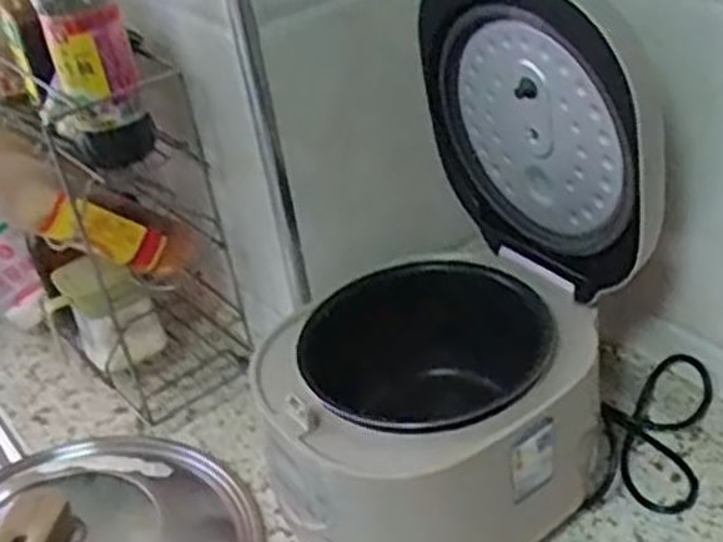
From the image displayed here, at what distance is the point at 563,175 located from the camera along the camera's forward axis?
0.702 meters

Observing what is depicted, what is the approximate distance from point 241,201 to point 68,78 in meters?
0.183

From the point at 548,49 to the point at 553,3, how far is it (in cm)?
5.0

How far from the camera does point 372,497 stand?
67.2cm

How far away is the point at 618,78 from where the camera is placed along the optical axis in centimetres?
58.1

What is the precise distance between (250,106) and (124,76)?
10.8 centimetres

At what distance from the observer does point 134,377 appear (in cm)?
92.5

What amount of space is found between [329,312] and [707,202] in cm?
32.7

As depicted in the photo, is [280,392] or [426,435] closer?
[426,435]

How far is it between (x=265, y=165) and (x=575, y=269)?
0.927 ft

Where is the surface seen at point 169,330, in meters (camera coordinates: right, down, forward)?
(-0.208, 0.064, 0.994)

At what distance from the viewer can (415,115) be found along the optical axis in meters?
0.852

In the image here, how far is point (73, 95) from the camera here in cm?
74.9

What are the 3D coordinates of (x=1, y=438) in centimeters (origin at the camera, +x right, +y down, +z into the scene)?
(-36.6, 17.1, 94.3)

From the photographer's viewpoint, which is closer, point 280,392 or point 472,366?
point 280,392

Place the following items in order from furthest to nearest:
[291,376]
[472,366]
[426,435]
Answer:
[472,366] → [291,376] → [426,435]

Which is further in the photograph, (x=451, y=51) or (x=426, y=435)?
(x=451, y=51)

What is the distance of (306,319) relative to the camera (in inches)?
30.49

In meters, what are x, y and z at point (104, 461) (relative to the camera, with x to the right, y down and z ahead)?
(-0.241, 0.179, 0.863)

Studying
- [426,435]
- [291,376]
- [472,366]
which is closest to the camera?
[426,435]

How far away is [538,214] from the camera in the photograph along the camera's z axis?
0.746 meters

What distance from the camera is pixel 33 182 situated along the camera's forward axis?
0.814 meters

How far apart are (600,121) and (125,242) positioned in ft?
1.430
